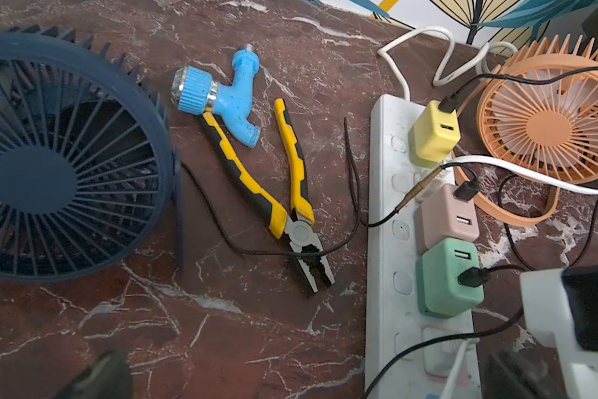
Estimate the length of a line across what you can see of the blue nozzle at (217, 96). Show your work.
True size ≈ 7.0 cm
Opposite edges: (172, 97), (251, 96)
Size in the image = √((251 - 172)² + (97 - 96)²) = 79 px
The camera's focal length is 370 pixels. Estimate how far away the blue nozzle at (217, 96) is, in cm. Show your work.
Depth = focal length · true size / size in the image = 370 · 7.0 / 79 = 32.8 cm
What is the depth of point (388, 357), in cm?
25.6
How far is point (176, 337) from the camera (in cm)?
25.2
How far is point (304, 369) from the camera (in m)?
0.264
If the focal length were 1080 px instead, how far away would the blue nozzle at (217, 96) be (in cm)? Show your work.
Depth = focal length · true size / size in the image = 1080 · 7.0 / 79 = 95.7 cm
